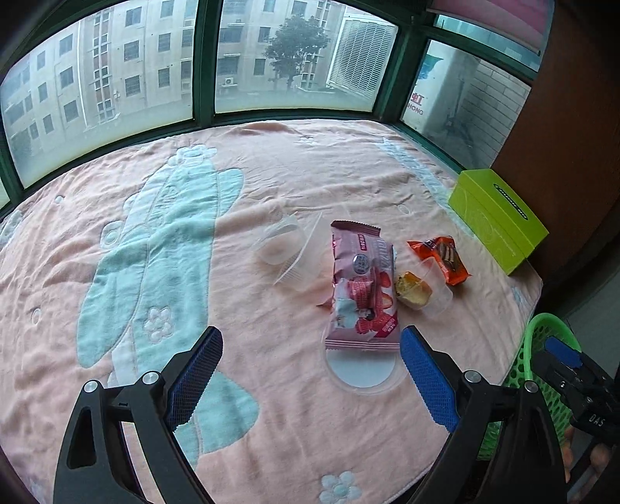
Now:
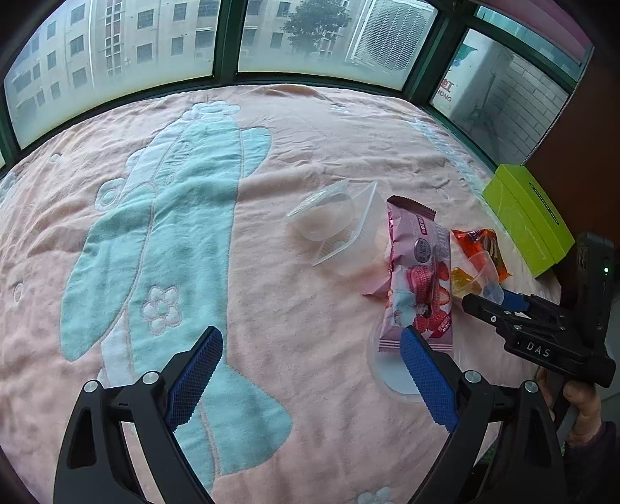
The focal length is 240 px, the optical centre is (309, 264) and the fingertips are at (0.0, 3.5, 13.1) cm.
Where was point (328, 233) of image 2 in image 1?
[283, 258]
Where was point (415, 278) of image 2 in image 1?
[355, 288]
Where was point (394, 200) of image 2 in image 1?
[336, 224]
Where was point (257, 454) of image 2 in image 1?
[231, 433]
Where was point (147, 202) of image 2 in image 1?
[143, 241]
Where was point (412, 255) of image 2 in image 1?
[352, 269]
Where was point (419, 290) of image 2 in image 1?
[360, 297]
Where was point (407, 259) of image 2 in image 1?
[348, 272]
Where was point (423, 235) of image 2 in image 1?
[362, 251]
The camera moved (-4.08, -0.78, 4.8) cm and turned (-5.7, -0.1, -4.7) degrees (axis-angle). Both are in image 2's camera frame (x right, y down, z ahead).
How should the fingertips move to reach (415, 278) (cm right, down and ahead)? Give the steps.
In image 1: (355, 288)
Lens distortion: too large to triangulate
Depth by eye ~ 17.3 cm
Right of the camera ~ 8.3 cm
Down from the camera ~ 1.2 cm
Offset = (right, down, depth) - fingertips = (8.3, 1.2, 17.3) - (0.0, 3.5, 13.1) = (8.3, -2.3, 4.2) cm
Between the fingers? no
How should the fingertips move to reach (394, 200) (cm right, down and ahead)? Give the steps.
In image 1: (336, 224)
Lens distortion: too large to triangulate
Depth by eye ~ 19.2 cm
Right of the camera ~ 7.3 cm
Down from the camera ~ -5.5 cm
Offset = (right, down, depth) - fingertips = (7.3, -5.5, 19.2) - (0.0, 3.5, 13.1) = (7.3, -9.0, 6.1) cm
Between the fingers? no
